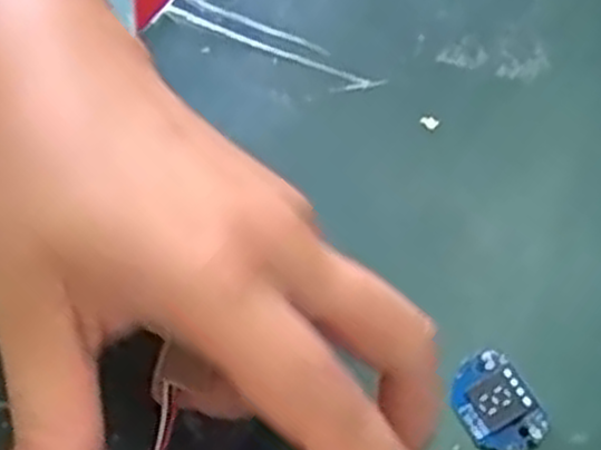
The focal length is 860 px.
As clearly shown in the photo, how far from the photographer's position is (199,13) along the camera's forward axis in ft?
1.07

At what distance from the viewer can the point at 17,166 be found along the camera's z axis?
20.9 cm

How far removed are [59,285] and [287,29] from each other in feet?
0.52

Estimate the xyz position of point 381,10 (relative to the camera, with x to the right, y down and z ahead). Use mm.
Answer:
(31, -82, 324)

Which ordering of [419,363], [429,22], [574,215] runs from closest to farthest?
1. [419,363]
2. [574,215]
3. [429,22]

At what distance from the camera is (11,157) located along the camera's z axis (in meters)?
0.21

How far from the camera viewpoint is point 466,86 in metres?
0.31

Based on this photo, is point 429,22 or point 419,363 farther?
point 429,22

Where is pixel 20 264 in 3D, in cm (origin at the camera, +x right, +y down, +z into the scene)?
(-6.3, 0.9, 20.2)

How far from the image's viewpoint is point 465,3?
326mm

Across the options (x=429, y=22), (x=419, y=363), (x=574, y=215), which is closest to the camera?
(x=419, y=363)

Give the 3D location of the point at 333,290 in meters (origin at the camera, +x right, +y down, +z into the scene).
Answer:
(0.008, 0.015, 0.203)

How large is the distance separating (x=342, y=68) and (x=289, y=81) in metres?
0.02

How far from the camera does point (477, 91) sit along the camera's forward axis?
1.015 ft

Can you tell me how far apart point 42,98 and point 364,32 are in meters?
0.14

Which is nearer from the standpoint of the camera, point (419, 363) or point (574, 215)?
point (419, 363)

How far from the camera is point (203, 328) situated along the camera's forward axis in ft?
0.61

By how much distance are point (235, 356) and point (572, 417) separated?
0.12 meters

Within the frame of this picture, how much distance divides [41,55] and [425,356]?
0.398 ft

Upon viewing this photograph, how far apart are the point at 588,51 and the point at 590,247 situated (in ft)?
0.27

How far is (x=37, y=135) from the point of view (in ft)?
0.69

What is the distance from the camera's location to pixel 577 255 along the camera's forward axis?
0.28 m
